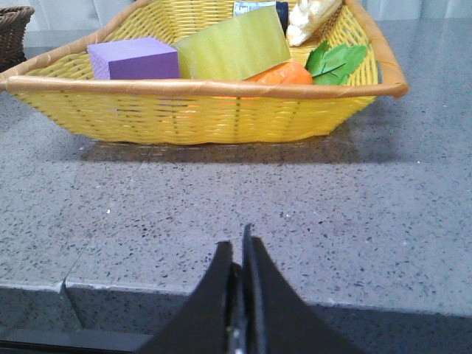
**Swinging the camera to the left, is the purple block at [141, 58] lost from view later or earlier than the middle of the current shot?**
later

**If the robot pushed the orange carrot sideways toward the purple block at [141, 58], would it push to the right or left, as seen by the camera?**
left

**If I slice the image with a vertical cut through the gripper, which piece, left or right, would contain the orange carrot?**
right

